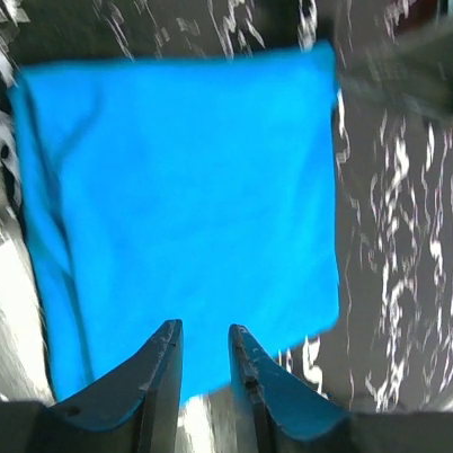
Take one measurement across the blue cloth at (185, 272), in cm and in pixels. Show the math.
Physical size ≈ 19.5 cm
Endpoints: (171, 61), (194, 395)
Size in the image = √((194 − 171)² + (395 − 61)²) = 335 px
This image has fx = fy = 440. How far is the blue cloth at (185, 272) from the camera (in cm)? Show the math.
Depth = focal length × physical size / size in the image = 440 × 19.5 / 335 = 25.6 cm
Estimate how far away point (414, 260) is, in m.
0.481
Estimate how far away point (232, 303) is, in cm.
28.2
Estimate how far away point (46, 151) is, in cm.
19.5
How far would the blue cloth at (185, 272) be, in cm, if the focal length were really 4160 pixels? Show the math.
Depth = focal length × physical size / size in the image = 4160 × 19.5 / 335 = 242.1 cm
